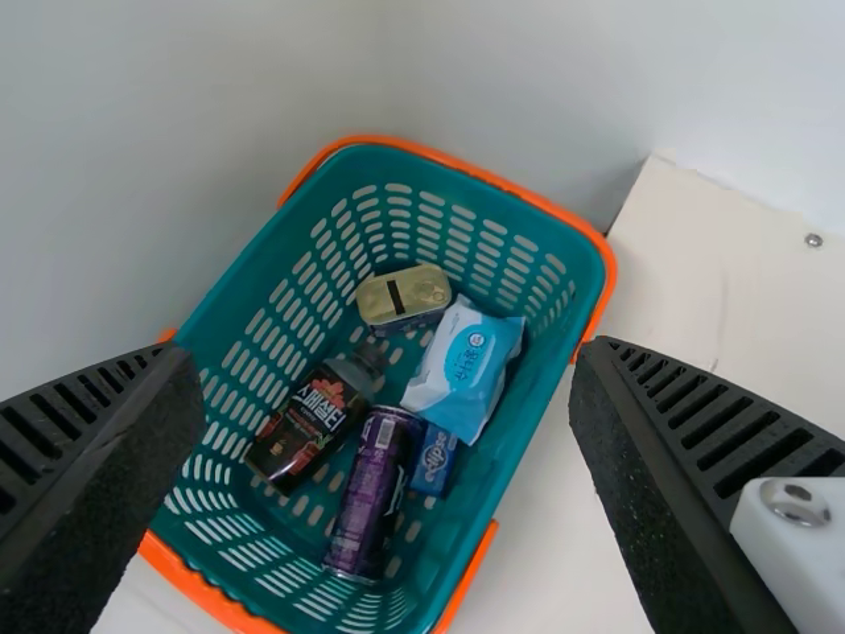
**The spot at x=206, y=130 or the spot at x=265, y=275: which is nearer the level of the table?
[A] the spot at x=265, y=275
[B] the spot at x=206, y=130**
A

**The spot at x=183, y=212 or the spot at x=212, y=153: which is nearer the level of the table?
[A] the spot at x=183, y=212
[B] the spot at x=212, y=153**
A

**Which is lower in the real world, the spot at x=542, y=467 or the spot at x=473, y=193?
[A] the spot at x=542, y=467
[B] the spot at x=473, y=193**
A

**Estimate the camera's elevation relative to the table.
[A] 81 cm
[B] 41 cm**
B

